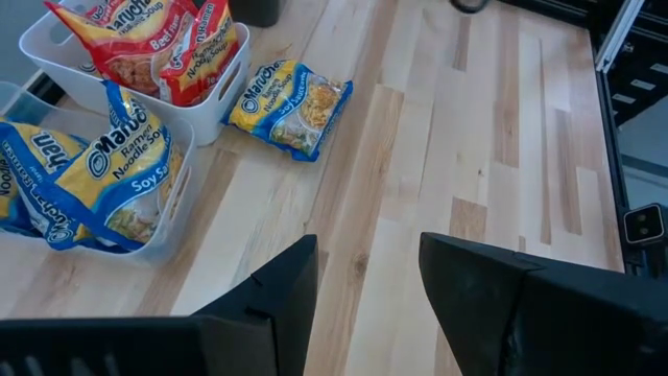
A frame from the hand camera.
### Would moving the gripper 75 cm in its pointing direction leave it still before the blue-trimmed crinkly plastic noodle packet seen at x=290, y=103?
No.

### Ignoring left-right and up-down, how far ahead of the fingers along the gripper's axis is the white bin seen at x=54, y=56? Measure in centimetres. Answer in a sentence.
Ignoring sideways offset, the white bin seen at x=54, y=56 is ahead of the fingertips along the gripper's axis by 29.8 cm.

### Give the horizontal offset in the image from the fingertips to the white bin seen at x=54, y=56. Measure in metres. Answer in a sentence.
Seen from the wrist camera, the white bin seen at x=54, y=56 is offset from the fingertips by 0.322 m left.

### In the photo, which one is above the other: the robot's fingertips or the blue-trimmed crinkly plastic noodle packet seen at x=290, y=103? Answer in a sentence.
The blue-trimmed crinkly plastic noodle packet seen at x=290, y=103 appears above the robot's fingertips in the photo.

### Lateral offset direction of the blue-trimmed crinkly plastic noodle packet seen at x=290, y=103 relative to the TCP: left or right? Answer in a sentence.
The blue-trimmed crinkly plastic noodle packet seen at x=290, y=103 is positioned to the gripper's left.

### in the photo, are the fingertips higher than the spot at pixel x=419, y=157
No.

